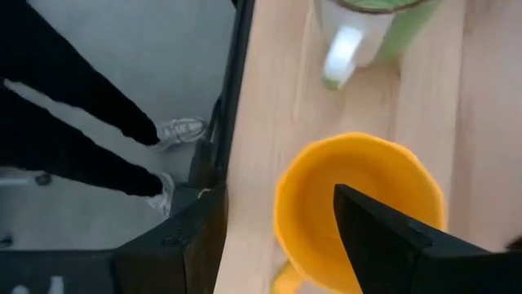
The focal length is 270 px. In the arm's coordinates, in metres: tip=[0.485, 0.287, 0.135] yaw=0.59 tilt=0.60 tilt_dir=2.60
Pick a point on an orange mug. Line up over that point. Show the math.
Orange mug: pixel (318, 204)
Spot straight below the gripper: (307, 195)
Offset right in the picture ≈ 0.006 m
Offset up in the picture ≈ -0.007 m
Picture right, in the arm's axes = (cos(yaw), sin(yaw)) = (cos(0.59), sin(0.59)) = (0.831, 0.556)
Picture up, in the arm's axes = (-sin(yaw), cos(yaw)) = (-0.556, 0.831)
Move = offset right × picture right + offset up × picture up = 0.006 × (0.831, 0.556) + (-0.007) × (-0.556, 0.831) = (0.009, -0.002) m
Target = tip + move = (0.485, 0.287) + (0.009, -0.002) = (0.494, 0.285) m
Length of the move = √(0.009² + (-0.002)²) = 0.009 m
Lined up before the move (within 0.02 m)? 0.009 < 0.02, so yes
